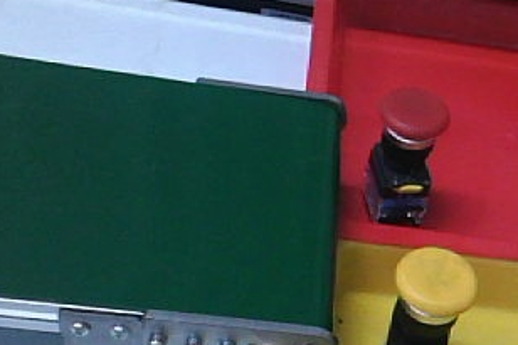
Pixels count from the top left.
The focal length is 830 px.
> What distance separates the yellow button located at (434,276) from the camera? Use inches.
Approximately 14.4 in.
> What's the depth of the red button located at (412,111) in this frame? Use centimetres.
Maybe 43.6 cm.
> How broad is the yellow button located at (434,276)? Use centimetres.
Just about 3.6 cm.
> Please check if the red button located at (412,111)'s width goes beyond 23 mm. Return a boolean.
True
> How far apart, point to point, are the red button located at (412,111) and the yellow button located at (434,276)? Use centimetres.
Looks like 11.1 cm.
